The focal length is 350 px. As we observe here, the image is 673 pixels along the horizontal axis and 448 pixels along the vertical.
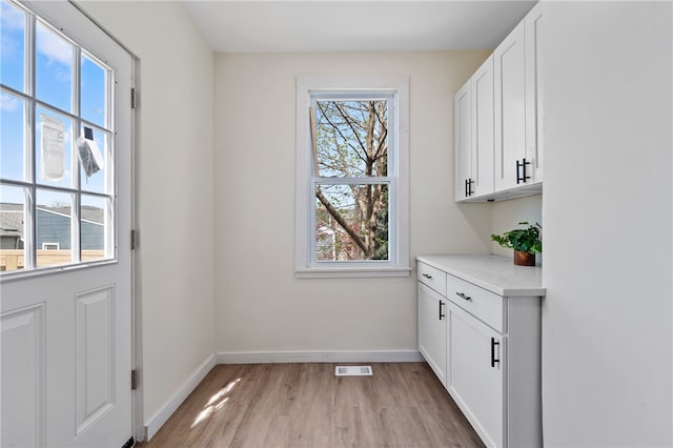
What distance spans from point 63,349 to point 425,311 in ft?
7.31

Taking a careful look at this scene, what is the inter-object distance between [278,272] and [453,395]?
160 centimetres

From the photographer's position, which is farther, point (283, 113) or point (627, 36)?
point (283, 113)

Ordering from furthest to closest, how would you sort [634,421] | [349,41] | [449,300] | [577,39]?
[349,41]
[449,300]
[577,39]
[634,421]

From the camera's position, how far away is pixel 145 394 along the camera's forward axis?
6.17 feet

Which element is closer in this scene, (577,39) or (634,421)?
(634,421)

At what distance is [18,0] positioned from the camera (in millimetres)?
1176

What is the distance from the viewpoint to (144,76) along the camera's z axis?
189 cm

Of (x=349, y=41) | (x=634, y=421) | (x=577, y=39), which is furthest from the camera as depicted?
(x=349, y=41)

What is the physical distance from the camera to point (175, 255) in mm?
2234

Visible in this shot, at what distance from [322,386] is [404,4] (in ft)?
8.78

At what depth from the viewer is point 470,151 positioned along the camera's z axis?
8.54 feet

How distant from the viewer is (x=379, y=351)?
2949 mm

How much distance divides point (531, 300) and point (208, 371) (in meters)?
2.39

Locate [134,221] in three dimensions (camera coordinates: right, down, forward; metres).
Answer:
(-1.05, -0.01, 1.83)

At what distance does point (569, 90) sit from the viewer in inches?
50.9

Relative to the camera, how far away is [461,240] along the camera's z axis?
2.99 meters

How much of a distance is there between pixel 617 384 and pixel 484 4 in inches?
91.9

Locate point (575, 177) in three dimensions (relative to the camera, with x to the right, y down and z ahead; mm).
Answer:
(860, -168, 1270)

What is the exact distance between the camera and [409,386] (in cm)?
250

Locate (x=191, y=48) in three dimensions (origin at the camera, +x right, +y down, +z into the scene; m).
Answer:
(-1.02, -1.24, 2.50)

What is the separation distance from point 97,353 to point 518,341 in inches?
72.3

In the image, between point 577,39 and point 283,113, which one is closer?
point 577,39
